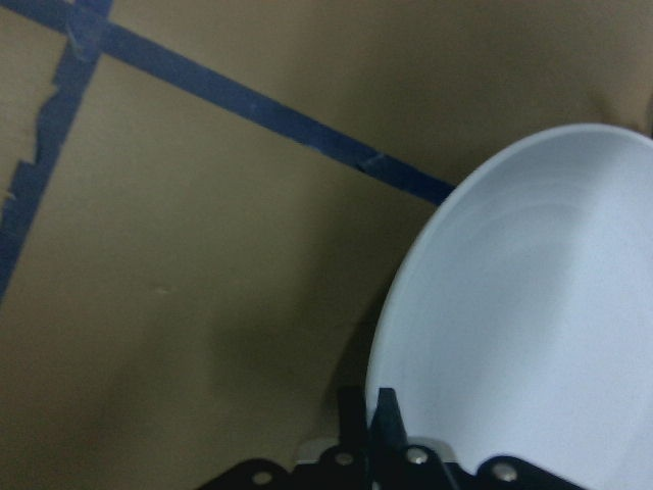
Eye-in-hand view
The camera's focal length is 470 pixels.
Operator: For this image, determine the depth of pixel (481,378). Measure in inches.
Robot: The depth is 8 inches.
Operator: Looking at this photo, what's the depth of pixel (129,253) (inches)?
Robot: 6 inches or so.
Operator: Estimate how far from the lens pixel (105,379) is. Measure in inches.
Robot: Maybe 7 inches.
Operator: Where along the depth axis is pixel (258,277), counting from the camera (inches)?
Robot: It's 7 inches away.
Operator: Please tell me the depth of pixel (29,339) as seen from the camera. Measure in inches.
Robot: I'd estimate 6 inches.
